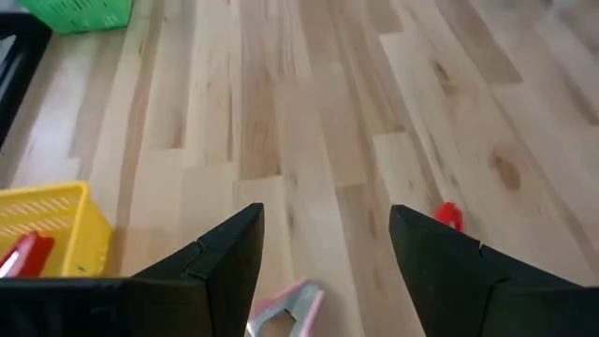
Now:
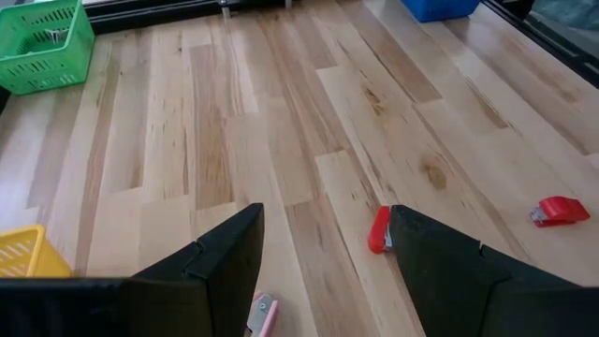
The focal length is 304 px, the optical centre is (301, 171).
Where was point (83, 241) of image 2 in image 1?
[124, 199]
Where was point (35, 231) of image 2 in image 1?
[79, 188]
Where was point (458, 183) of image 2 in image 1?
[534, 185]
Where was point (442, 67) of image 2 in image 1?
[526, 45]
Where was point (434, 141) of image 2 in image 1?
[510, 133]
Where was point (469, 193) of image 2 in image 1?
[546, 198]
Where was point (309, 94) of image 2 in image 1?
[369, 62]
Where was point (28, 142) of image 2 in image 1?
[70, 87]
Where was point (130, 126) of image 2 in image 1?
[173, 80]
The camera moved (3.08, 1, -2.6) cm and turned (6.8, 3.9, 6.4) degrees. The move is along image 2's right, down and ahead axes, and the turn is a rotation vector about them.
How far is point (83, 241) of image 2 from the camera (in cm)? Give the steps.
In image 1: (124, 199)
Lens distortion: small
Without the rotation = (124, 199) rotated by (-6.8, -3.9, -6.4) degrees = (97, 260)
Disparity in y = 260 − 241 = 19 px
Pixels from centre = 260 − 171 = 89 px
Depth = (focal length × move down − pixels from centre × move ahead) ÷ disparity = (304 × 1 − 89 × (-2.6)) ÷ 19 = (304 − (-231.4)) ÷ 19 = 535.4 ÷ 19 = 28.2 cm
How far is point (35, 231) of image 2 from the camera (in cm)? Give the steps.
In image 1: (79, 188)
Lens distortion: small
Without the rotation = (79, 188) rotated by (-6.8, -3.9, -6.4) degrees = (46, 254)
Disparity in y = 254 − 231 = 23 px
Pixels from centre = 254 − 171 = 83 px
Depth = (focal length × move down − pixels from centre × move ahead) ÷ disparity = (304 × 1 − 83 × (-2.6)) ÷ 23 = (304 − (-215.8)) ÷ 23 = 519.8 ÷ 23 = 22.6 cm
